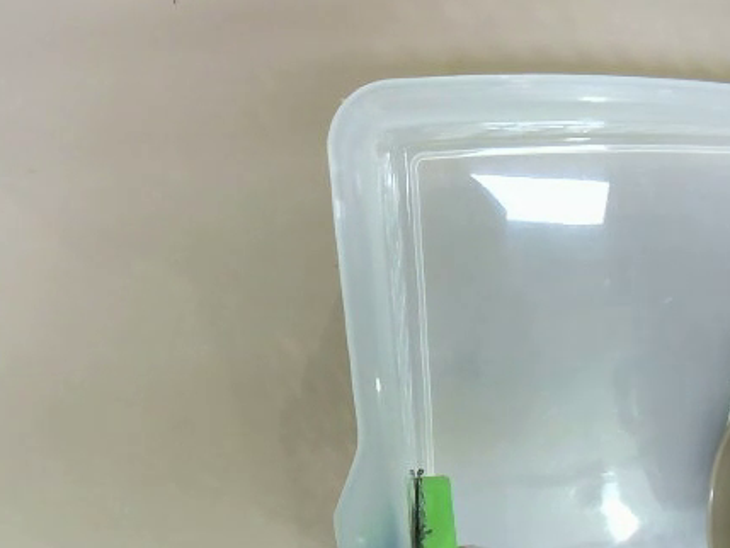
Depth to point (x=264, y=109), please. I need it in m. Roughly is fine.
~0.16 m
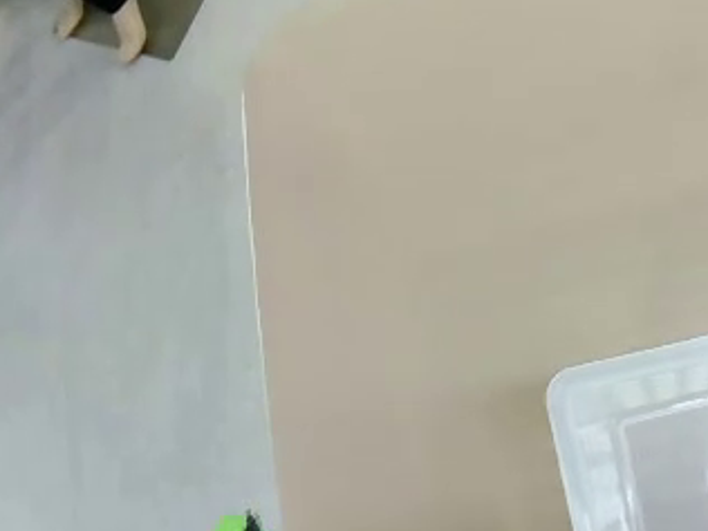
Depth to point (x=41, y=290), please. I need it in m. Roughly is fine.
~1.50 m
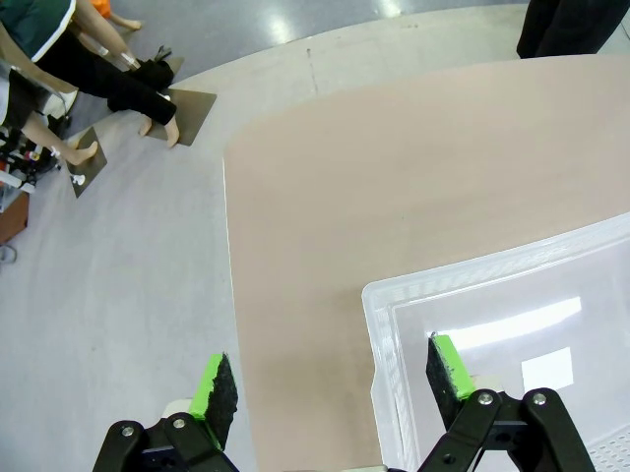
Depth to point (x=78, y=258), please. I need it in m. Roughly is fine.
~1.48 m
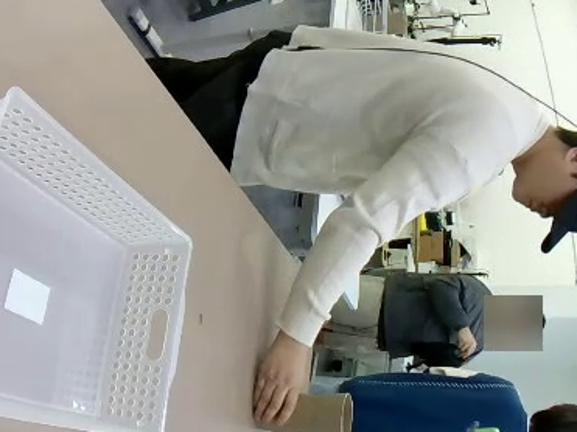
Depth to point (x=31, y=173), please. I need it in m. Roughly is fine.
~0.44 m
